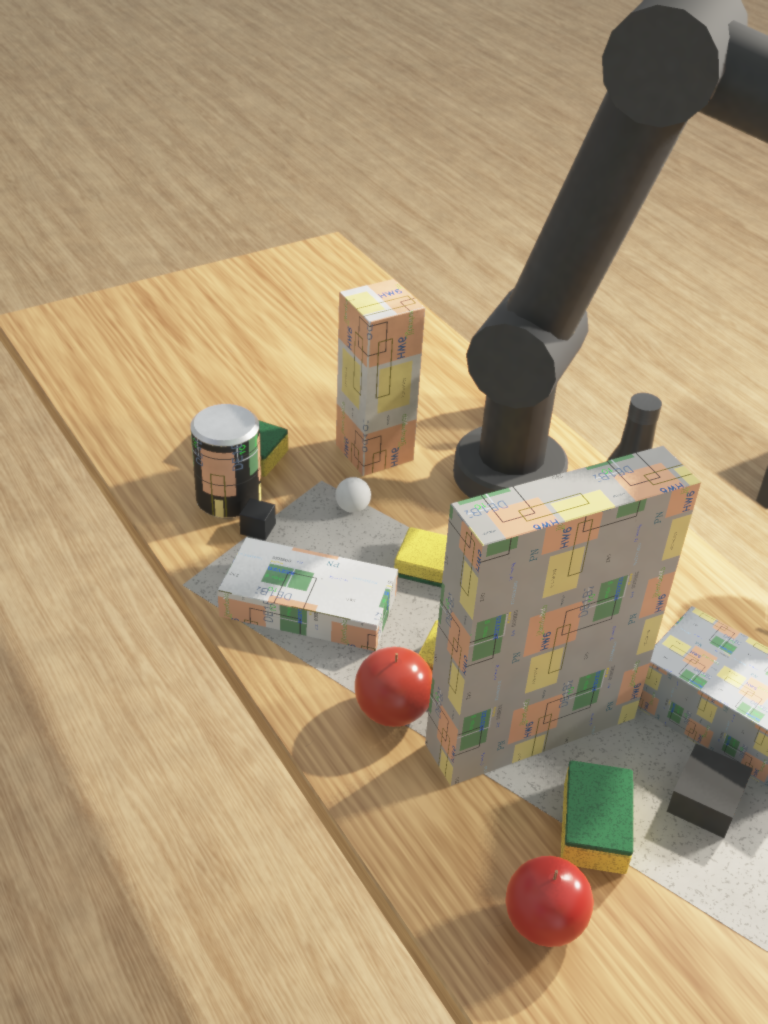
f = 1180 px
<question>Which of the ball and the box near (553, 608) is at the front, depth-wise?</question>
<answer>the box</answer>
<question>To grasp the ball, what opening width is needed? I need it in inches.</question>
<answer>1.5in</answer>
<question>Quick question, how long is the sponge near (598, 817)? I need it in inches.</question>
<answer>3.6in</answer>
